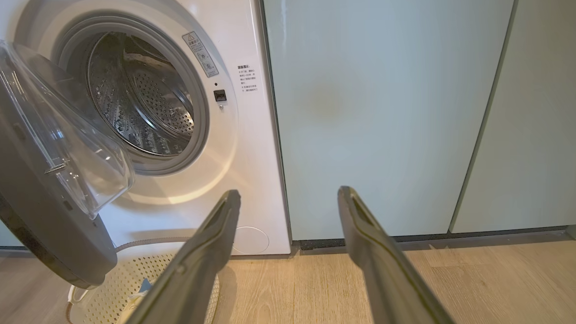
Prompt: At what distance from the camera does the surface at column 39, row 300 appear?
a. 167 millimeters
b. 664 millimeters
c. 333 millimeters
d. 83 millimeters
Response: b. 664 millimeters

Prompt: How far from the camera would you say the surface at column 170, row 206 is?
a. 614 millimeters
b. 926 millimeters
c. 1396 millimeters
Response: a. 614 millimeters

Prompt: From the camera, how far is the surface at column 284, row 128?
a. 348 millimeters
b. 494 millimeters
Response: b. 494 millimeters

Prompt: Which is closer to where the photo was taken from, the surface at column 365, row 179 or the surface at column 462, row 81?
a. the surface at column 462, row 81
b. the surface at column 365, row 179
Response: a. the surface at column 462, row 81

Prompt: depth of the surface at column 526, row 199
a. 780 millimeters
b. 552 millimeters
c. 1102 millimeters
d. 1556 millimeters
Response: b. 552 millimeters

